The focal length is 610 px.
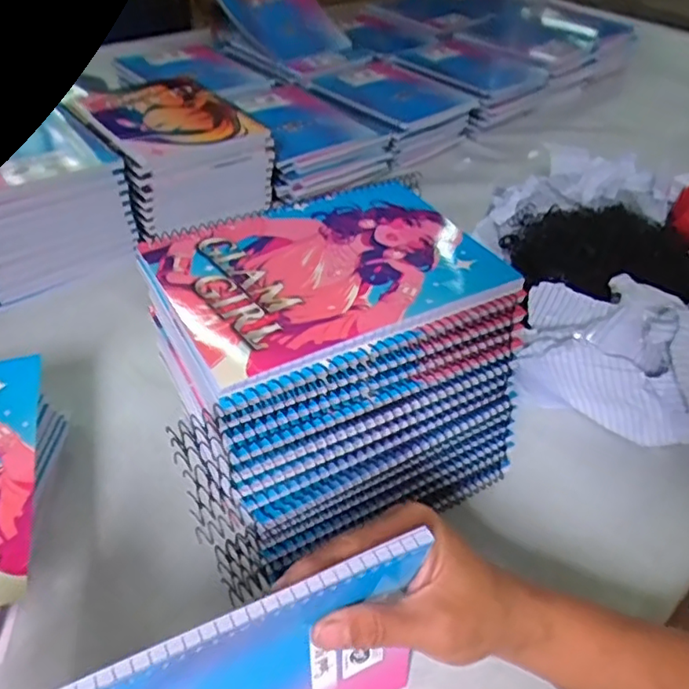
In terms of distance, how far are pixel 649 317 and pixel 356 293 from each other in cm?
25.7

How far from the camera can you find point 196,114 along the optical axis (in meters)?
0.662

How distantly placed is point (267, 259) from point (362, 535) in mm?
182

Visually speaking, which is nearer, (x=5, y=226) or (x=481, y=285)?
(x=481, y=285)

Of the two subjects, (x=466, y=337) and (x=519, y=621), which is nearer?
(x=519, y=621)

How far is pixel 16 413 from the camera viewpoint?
16.42 inches

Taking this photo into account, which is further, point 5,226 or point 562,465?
point 5,226

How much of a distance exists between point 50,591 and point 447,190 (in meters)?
0.672

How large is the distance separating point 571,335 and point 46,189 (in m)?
0.485

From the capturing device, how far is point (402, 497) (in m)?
0.399

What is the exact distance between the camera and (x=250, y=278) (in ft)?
1.180

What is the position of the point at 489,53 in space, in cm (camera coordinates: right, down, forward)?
(25.4, -50.9, 106.5)

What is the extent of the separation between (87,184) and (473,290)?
16.24 inches

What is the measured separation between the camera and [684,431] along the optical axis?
467 mm

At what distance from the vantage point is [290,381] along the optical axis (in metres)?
0.308

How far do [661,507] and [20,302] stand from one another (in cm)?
59.4

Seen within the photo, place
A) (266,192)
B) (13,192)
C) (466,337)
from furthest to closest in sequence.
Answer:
(266,192), (13,192), (466,337)

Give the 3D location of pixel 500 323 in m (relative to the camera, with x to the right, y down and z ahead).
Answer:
(0.094, -0.013, 0.368)

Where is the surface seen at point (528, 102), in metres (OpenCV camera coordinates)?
(0.299, -0.394, 0.989)

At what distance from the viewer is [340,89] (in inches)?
34.27

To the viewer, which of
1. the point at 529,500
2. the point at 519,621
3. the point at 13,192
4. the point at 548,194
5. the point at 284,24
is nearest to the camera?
the point at 519,621

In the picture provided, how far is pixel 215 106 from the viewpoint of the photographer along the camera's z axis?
682 millimetres

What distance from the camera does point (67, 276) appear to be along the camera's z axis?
613 mm
